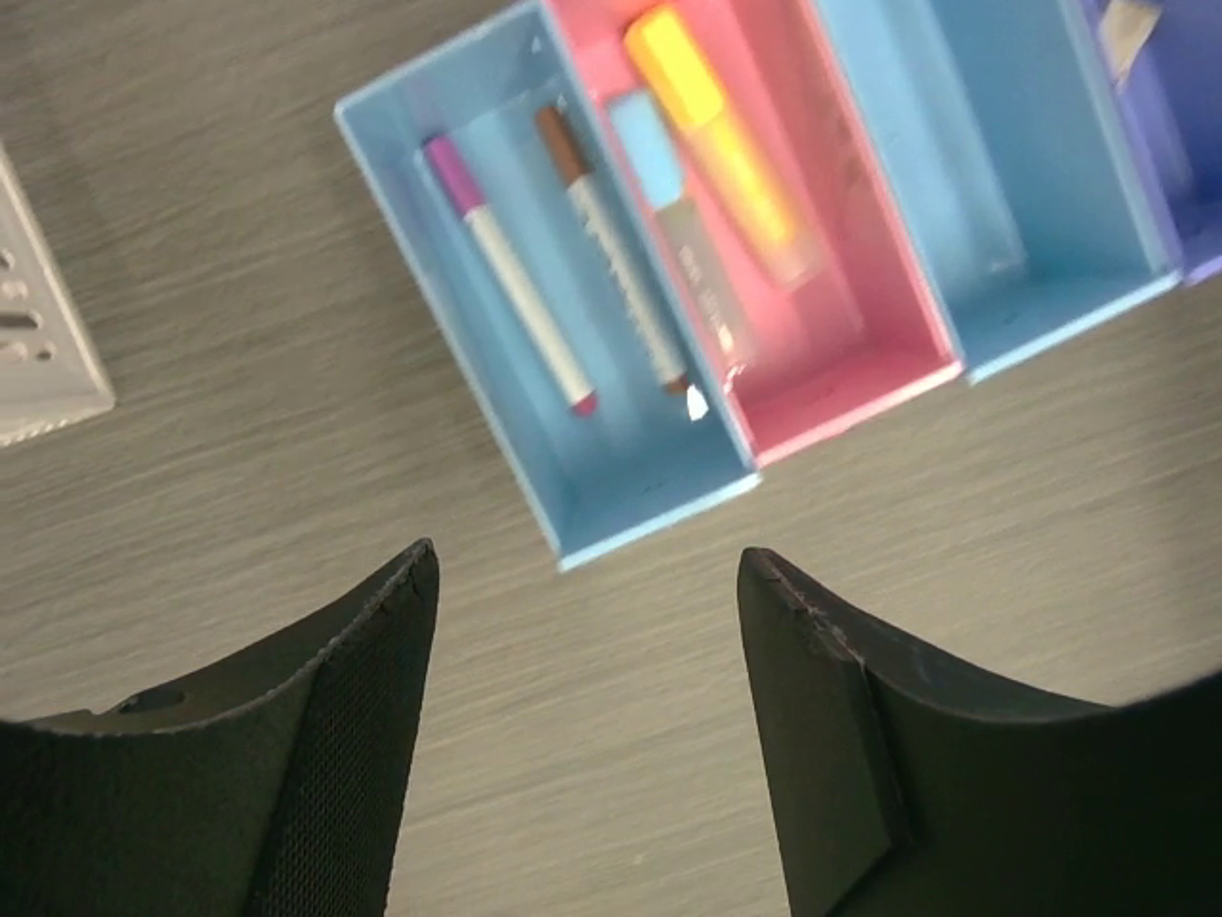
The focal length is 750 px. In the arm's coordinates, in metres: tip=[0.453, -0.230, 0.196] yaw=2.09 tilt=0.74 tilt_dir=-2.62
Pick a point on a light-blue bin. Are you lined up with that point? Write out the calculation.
Light-blue bin: pixel (986, 106)
Where the gripper would land if it went straight down: (599, 449)
Offset right in the picture ≈ 0.151 m
Offset up in the picture ≈ 0.137 m
Picture right, in the arm's axes = (cos(yaw), sin(yaw)) = (cos(2.09), sin(2.09)) = (-0.496, 0.868)
Picture up, in the arm's axes = (-sin(yaw), cos(yaw)) = (-0.868, -0.496)
Move = offset right · picture right + offset up · picture up = 0.151 · (-0.496, 0.868) + 0.137 · (-0.868, -0.496) = (-0.194, 0.063) m
Target = tip + move = (0.453, -0.230) + (-0.194, 0.063) = (0.259, -0.167) m
Distance to move = √((-0.194)² + 0.063²) = 0.204 m
Lined up (within 0.02 m)? 0.204 ≥ 0.02, so no
